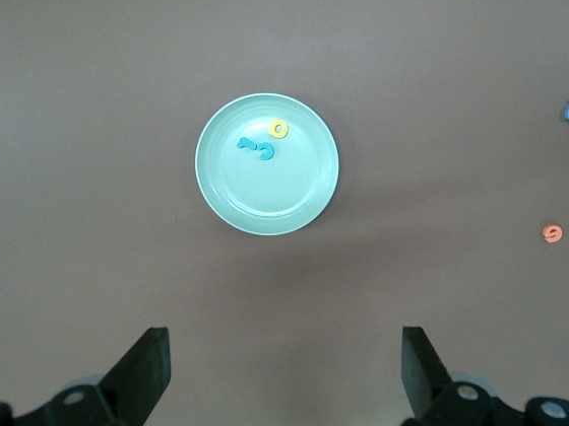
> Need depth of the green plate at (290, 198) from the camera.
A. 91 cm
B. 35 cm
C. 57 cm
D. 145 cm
C
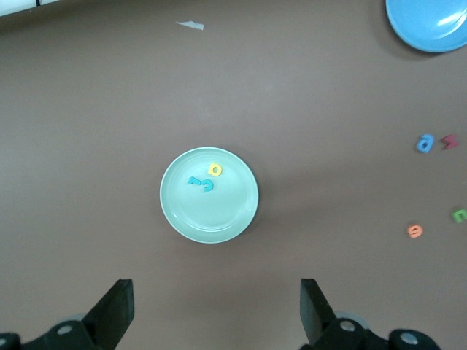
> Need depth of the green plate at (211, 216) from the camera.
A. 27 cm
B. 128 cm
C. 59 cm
C
